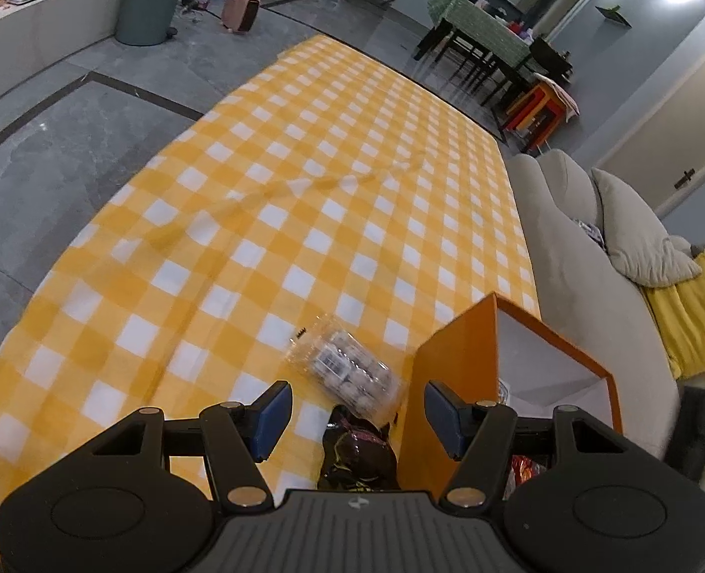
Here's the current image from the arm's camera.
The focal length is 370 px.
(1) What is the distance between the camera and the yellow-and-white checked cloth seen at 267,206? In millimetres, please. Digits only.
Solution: 390
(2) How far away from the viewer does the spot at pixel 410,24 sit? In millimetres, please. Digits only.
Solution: 3684
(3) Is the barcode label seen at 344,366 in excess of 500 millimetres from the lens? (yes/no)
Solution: No
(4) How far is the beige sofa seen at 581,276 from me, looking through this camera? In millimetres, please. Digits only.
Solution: 793
